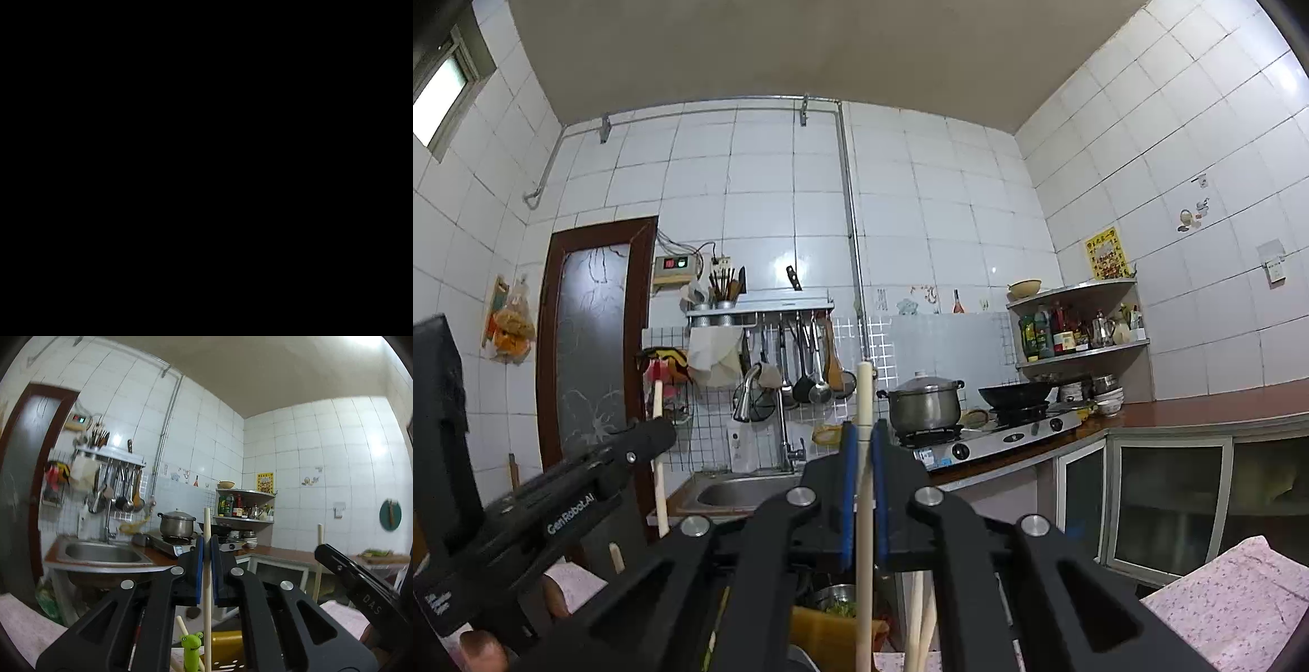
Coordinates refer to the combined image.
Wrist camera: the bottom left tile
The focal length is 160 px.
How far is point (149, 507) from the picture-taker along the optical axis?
127.0 cm

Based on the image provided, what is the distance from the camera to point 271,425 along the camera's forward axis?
2.02 m

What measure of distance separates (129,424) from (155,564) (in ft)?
3.75

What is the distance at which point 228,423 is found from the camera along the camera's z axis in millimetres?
2118

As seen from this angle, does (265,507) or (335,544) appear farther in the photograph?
(265,507)

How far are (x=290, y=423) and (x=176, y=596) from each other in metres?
2.40

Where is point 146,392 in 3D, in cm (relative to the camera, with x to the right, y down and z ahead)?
(-59.4, -108.6, 121.1)

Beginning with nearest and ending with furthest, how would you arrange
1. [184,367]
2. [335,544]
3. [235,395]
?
[335,544]
[184,367]
[235,395]

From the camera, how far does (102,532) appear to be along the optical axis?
1.02 metres

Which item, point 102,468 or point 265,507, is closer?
point 102,468

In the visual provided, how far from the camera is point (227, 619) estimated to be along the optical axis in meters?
1.25

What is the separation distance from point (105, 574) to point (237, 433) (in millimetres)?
2383

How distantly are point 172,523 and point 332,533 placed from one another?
162.4 centimetres

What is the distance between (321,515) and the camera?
1436 millimetres

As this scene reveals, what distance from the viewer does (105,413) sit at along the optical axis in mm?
973

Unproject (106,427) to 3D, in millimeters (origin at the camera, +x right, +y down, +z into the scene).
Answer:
(-814, -618, 1000)

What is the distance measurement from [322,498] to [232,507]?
3.521 ft

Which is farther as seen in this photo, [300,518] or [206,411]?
[206,411]

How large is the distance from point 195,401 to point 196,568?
2028 mm

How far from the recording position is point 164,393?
1.36 metres

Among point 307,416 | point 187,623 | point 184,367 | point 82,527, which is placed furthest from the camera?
point 307,416

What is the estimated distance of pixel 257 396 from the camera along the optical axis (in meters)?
1.77

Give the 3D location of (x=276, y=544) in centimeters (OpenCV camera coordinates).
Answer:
(86.2, 49.6, 178.6)
